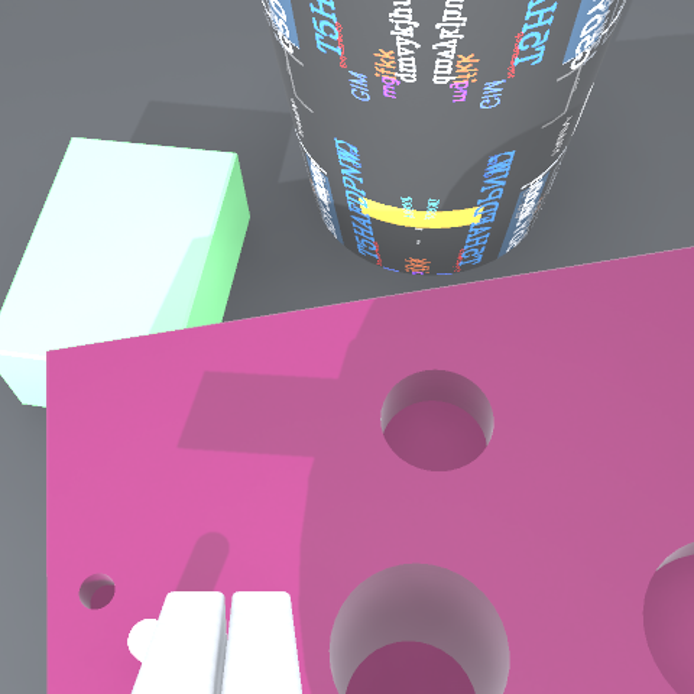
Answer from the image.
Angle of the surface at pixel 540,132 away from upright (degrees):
6
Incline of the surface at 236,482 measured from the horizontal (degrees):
0
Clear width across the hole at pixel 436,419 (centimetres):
2.0
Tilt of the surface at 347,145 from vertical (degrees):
6
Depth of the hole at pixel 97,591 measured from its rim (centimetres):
0.7
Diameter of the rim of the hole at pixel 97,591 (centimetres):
0.6
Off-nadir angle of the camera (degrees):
30
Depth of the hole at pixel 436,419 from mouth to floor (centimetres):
1.3
